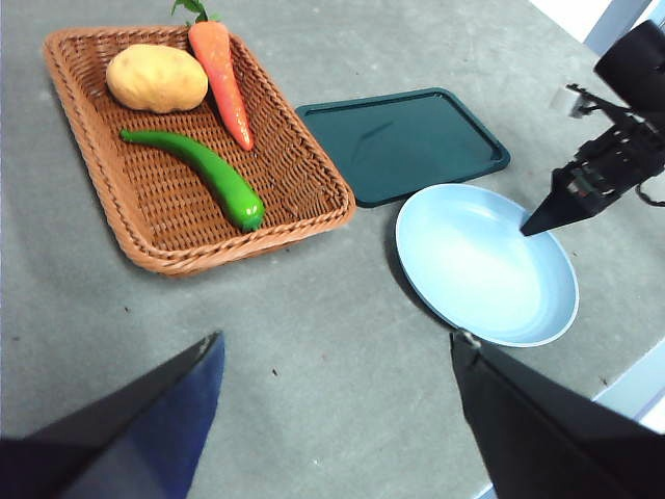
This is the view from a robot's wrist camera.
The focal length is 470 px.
Tell me the sideways offset of the blue plate at x=483, y=266 relative to the end effector. Give it in metres.
right by 0.152

How far is it, along the gripper's heading, from the fingertips to the pepper at x=235, y=192? Give it in metres. Leave out the unit.
0.284

Which is closer to the end-of-arm tool, the carrot at x=220, y=74 or the wicker basket at x=301, y=157?
wicker basket

whats the distance gripper tips -> the yellow potato at x=157, y=77
Give it in metres. Leave out the unit.
0.402

From the wrist camera, does the pepper at x=235, y=192 show up left or right of the gripper?
left

